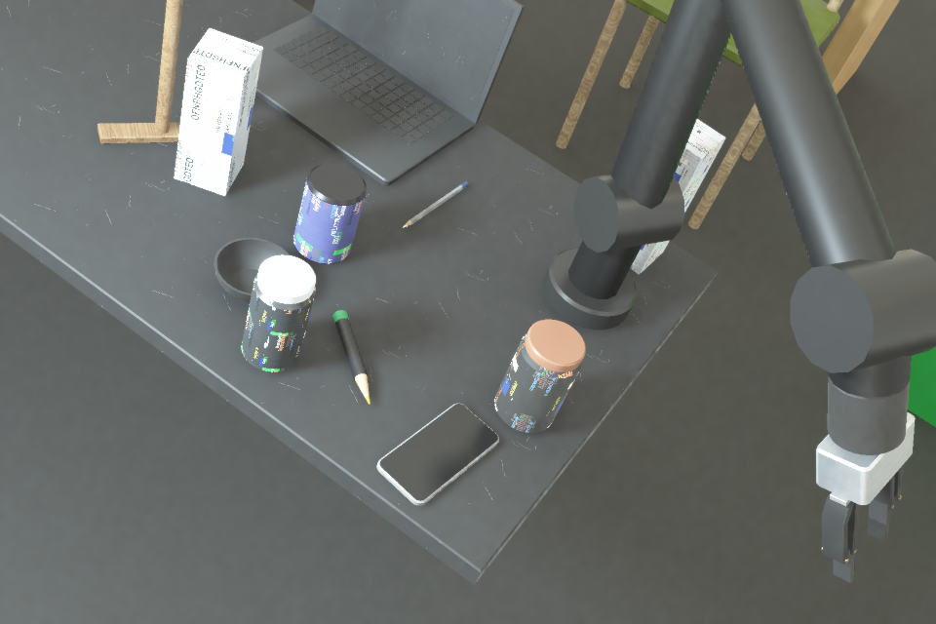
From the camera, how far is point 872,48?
3.629 meters

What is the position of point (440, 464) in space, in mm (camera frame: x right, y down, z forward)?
(-31, 170, 1281)

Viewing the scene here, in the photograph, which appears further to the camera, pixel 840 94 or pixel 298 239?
pixel 840 94

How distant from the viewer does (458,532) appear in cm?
123.7

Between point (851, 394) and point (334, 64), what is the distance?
0.988m

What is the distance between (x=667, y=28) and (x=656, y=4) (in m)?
1.292

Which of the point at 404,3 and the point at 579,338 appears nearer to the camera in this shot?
the point at 579,338

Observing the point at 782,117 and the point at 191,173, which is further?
the point at 191,173

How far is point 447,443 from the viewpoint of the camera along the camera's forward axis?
1.304m

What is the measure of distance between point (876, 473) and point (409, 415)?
0.519m

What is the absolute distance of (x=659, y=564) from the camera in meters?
2.065

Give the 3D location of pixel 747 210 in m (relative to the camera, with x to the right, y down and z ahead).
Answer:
(0.696, -0.254, 2.864)

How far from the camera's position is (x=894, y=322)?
95.0cm

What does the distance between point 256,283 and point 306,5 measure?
187.3cm

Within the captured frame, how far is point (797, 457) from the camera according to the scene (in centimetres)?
233.5

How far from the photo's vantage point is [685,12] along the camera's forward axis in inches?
48.46

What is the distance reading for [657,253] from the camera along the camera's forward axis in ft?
5.321
